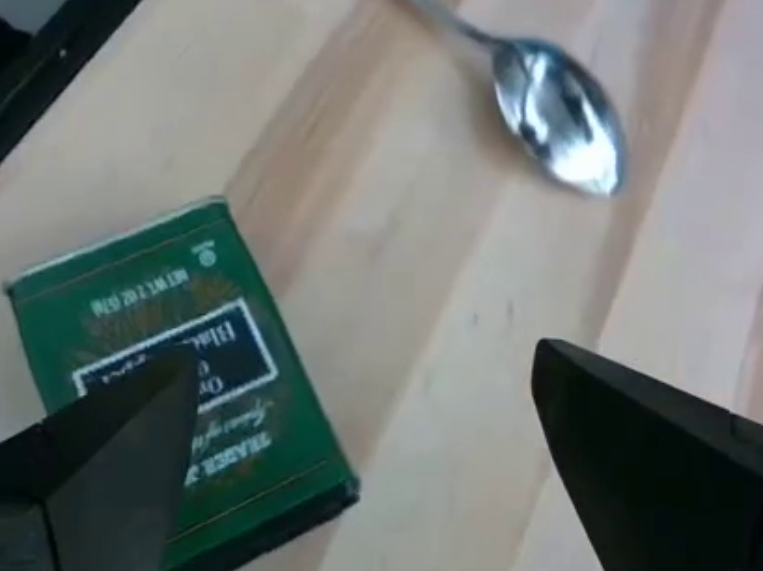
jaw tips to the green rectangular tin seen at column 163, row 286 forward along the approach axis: 4.2 centimetres
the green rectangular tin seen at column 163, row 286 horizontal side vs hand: left
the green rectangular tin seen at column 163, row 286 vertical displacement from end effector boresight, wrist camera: up by 0.1 centimetres
